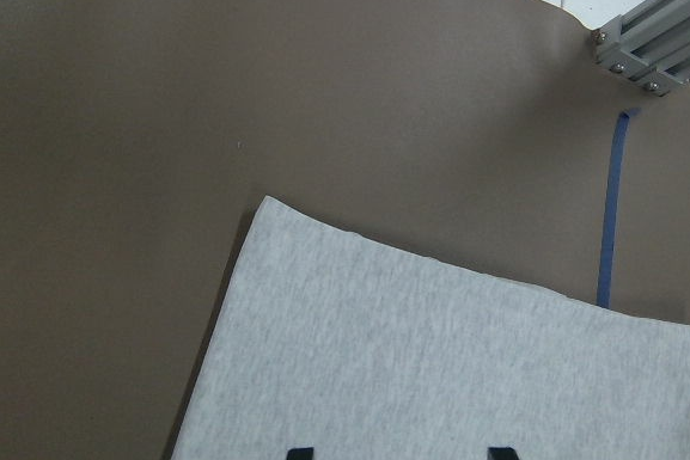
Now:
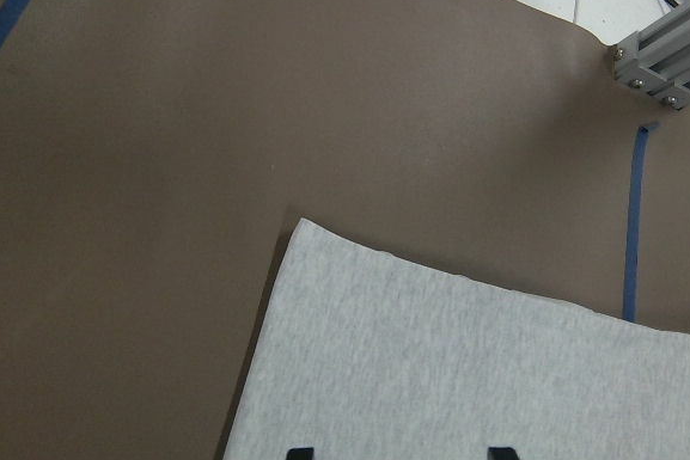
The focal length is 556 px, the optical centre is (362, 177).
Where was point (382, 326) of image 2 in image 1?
[347, 307]
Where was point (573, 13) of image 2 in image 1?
[560, 0]
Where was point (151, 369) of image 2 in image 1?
[105, 346]
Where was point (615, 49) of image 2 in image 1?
[597, 33]
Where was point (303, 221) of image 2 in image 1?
[267, 199]
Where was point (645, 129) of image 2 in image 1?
[625, 115]
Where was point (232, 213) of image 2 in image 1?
[194, 189]
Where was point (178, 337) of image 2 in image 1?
[134, 314]
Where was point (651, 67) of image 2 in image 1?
[633, 51]
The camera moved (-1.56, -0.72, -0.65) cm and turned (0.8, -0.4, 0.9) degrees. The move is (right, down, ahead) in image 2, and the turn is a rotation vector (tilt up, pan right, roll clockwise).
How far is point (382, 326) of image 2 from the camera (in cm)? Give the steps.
Match in image 1: (347, 307)
Lens distortion: small
Corrected for the turn = (347, 307) rotated by (-0.8, 0.4, -0.9) degrees = (353, 315)
Parallax in x = 353 - 382 = -29 px
Pixels from centre = 353 - 362 = -9 px
Depth = (focal length · move right - pixels from centre · move ahead) / parallax = (556 · (-1.56) - (-9) · (-0.65)) / (-29) = (-867.36 - 5.85) / (-29) = -873.21 / (-29) = 30.1 cm
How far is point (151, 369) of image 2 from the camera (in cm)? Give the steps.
Match in image 1: (105, 346)
Lens distortion: small
Corrected for the turn = (105, 346) rotated by (-0.8, 0.4, -0.9) degrees = (111, 358)
Parallax in x = 111 - 151 = -40 px
Pixels from centre = 111 - 362 = -251 px
Depth = (focal length · move right - pixels from centre · move ahead) / parallax = (556 · (-1.56) - (-251) · (-0.65)) / (-40) = (-867.36 - 163.15) / (-40) = -1030.51 / (-40) = 25.8 cm
